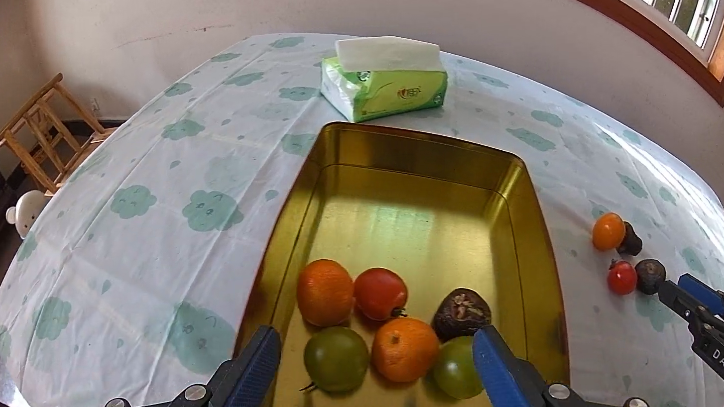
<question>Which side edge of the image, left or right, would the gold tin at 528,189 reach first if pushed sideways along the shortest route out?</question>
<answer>Right.</answer>
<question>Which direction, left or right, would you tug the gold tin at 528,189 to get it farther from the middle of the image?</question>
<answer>Right.</answer>
